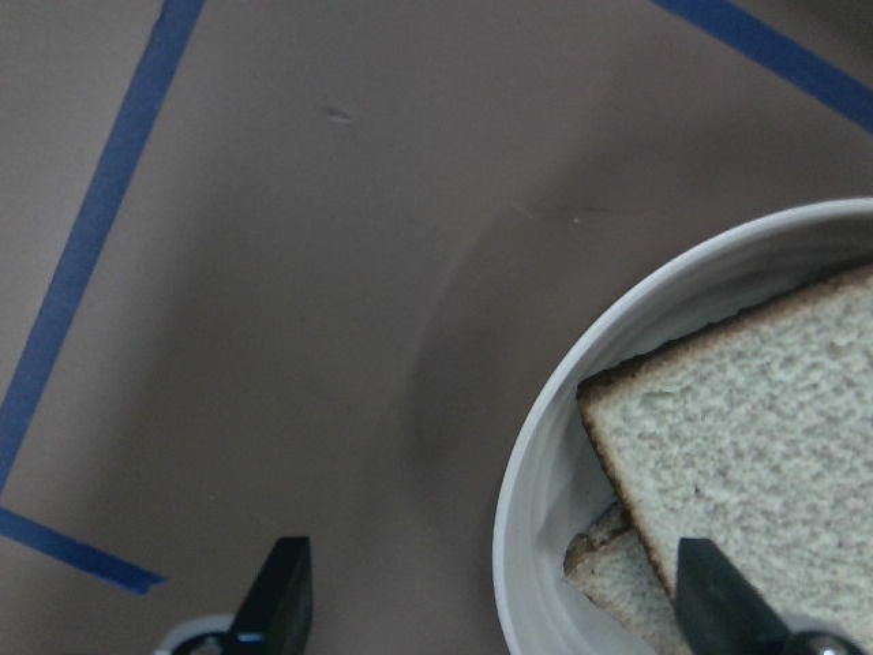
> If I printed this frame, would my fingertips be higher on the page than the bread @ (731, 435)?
no
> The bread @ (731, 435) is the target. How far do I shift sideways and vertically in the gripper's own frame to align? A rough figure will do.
7 centimeters to the right; 3 centimeters up
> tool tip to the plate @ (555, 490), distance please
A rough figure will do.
~5 centimeters
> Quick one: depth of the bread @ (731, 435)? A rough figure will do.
~18 centimeters
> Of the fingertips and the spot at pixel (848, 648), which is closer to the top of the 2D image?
the fingertips
